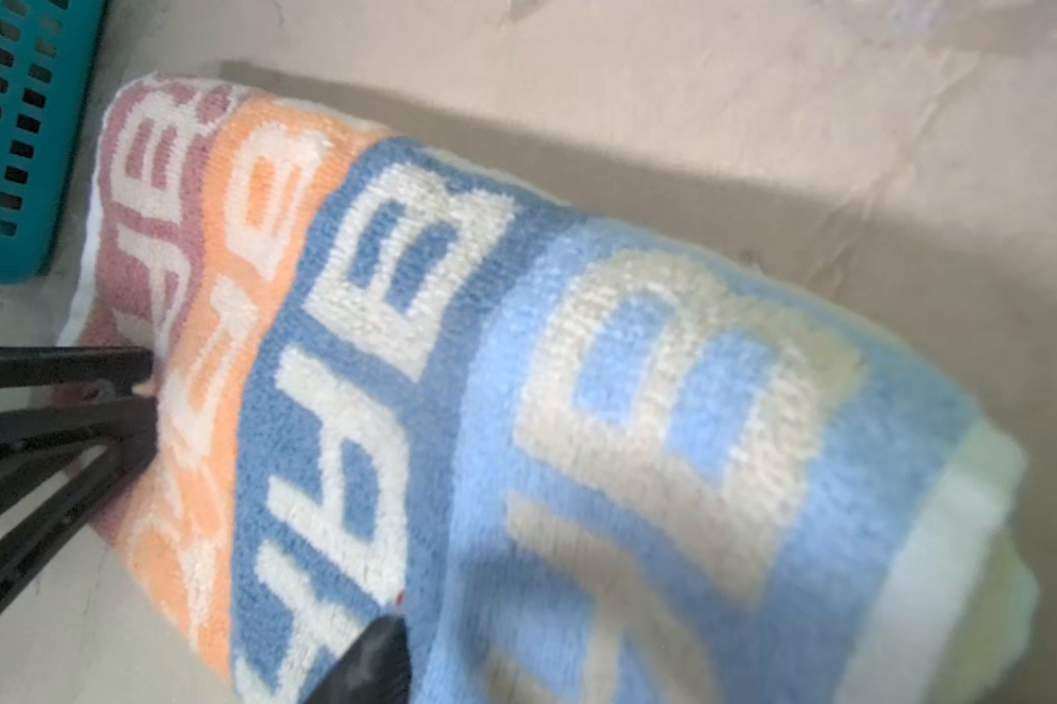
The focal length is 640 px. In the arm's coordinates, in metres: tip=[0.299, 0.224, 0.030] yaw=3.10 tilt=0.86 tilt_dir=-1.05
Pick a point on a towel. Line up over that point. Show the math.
Towel: pixel (517, 427)
Where the gripper would land: (591, 659)
Offset right in the picture ≈ -0.003 m
Offset up in the picture ≈ 0.032 m
Picture right, in the arm's axes = (cos(yaw), sin(yaw)) = (cos(3.10), sin(3.10)) = (-0.999, 0.042)
Picture up, in the arm's axes = (-sin(yaw), cos(yaw)) = (-0.042, -0.999)
Move = offset right × picture right + offset up × picture up = -0.003 × (-0.999, 0.042) + 0.032 × (-0.042, -0.999) = (0.002, -0.032) m
Target = tip + move = (0.299, 0.224) + (0.002, -0.032) = (0.301, 0.192) m
Distance to move = √(0.002² + (-0.032)²) = 0.032 m
Lined up before the move (within 0.02 m)? 0.032 ≥ 0.02, so no
